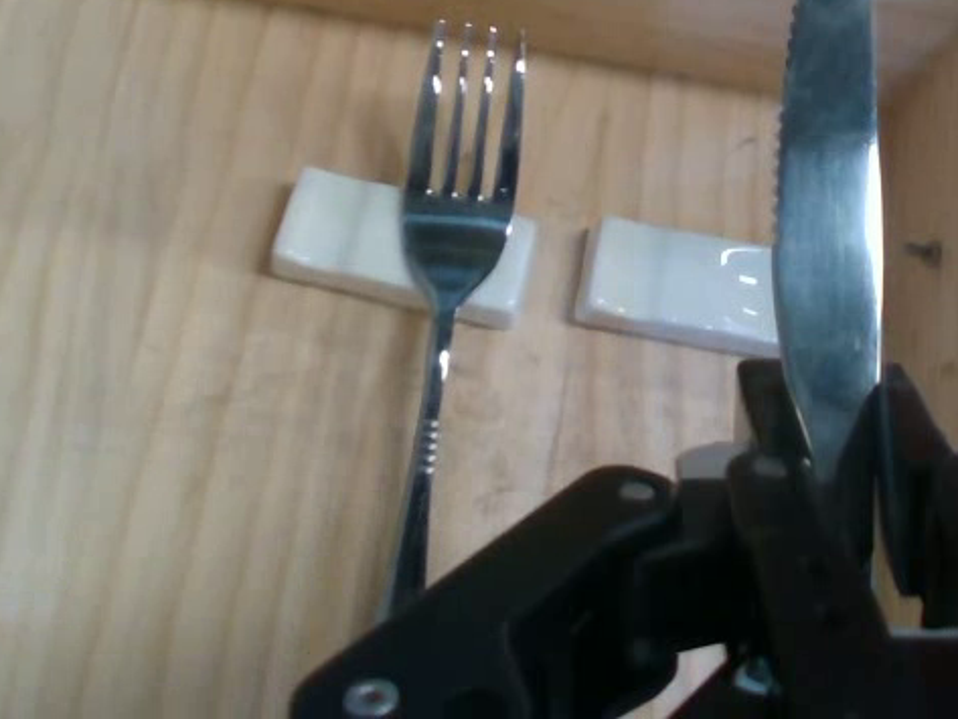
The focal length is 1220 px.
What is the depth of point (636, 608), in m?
0.13
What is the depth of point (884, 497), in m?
0.16
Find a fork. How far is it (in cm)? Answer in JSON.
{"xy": [454, 231], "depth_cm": 35.9}
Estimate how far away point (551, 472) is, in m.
0.36
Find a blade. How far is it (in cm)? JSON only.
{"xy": [829, 163], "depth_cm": 17.0}
